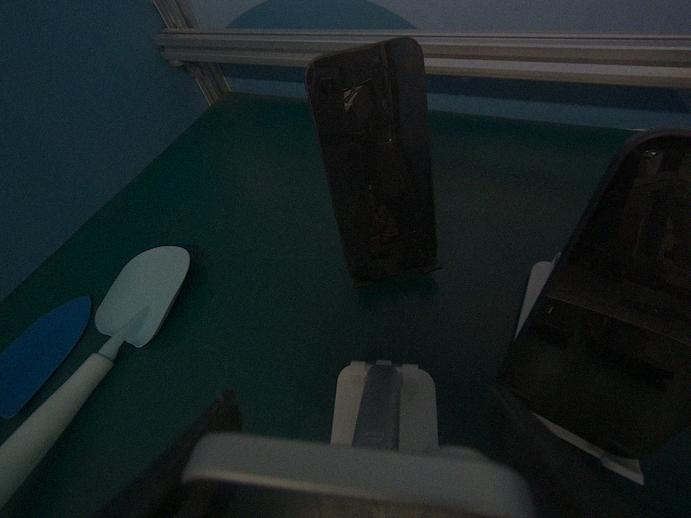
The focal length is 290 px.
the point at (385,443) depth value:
13.2 cm
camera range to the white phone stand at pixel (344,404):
18.8 cm
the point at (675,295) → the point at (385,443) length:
12.7 cm
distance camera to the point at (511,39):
25.7 cm
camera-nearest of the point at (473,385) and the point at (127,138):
the point at (473,385)
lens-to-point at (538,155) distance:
29.7 cm
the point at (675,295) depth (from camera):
10.6 cm
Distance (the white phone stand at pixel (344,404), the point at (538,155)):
30.0 cm
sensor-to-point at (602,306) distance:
12.2 cm
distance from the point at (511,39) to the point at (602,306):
25.7 cm
